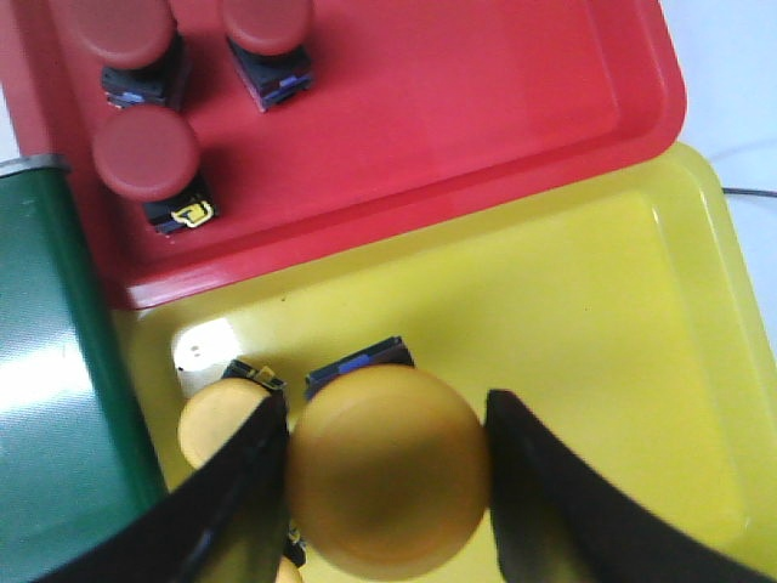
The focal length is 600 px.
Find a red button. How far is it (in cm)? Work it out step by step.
Position in the image: (147, 148)
Edge pixels: (97, 170), (195, 137)
Span in the image = √((195 - 97)² + (170 - 137)²) = 103 px
True span ≈ 3.8 cm
Distance from the camera = focal length × true span / span in the image = 600 × 3.8 / 103 = 22.1 cm
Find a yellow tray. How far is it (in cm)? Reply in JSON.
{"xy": [595, 298], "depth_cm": 34.4}
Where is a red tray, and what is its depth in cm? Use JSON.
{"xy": [435, 100], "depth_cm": 33.3}
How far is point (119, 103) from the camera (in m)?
0.282
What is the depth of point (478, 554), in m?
0.323
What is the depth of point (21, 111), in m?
0.266
